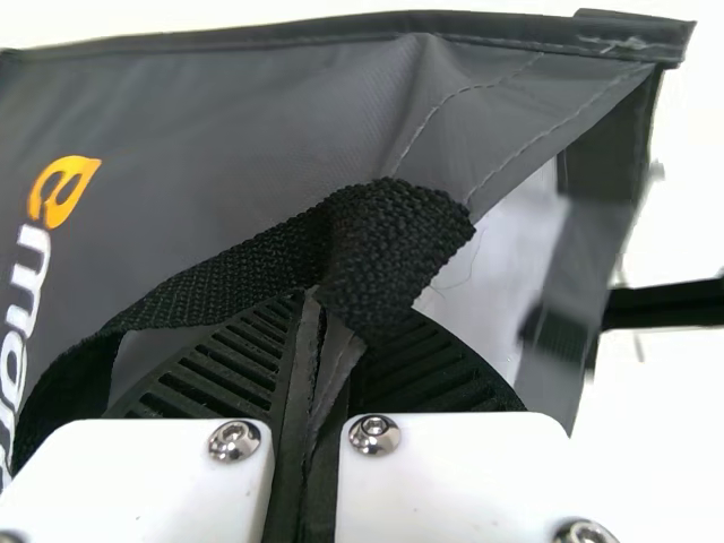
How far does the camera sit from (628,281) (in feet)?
1.238

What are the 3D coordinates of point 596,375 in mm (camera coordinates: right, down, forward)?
(221, 99, 417)

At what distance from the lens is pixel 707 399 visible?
356mm

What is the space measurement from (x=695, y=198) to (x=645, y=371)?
151 millimetres

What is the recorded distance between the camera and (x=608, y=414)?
1.365 ft

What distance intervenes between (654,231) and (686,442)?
183mm

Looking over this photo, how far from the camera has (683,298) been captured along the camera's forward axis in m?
0.350

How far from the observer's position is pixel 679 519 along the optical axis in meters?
0.389

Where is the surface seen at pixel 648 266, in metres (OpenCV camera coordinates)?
(0.236, -0.004, 0.363)

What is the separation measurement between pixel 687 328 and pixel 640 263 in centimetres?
6.2

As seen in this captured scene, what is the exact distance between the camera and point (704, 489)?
37.1 centimetres

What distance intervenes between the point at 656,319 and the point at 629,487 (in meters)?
0.170

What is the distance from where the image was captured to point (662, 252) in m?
0.354

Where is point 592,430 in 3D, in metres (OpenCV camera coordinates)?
(0.225, 0.156, 0.431)

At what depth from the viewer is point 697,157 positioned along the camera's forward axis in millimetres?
351

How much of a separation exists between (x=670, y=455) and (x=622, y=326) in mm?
119

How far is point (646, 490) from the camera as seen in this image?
40.4 cm

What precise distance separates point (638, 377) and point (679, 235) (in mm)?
130
